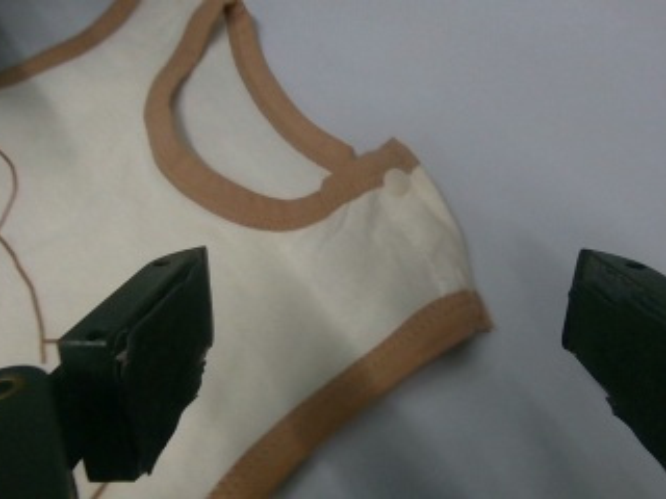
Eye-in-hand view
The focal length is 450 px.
Comparing how far the spot at pixel (115, 225) and the spot at pixel (73, 362) are from the camera, the nearer is the spot at pixel (73, 362).
Measured from the camera, the farther of the strap located at (392, 240) and the spot at pixel (159, 406) is the strap located at (392, 240).
The camera sees the spot at pixel (61, 77) at a depth of 8 inches.
As for the spot at pixel (288, 391) and the spot at pixel (367, 69), the farther away is the spot at pixel (367, 69).
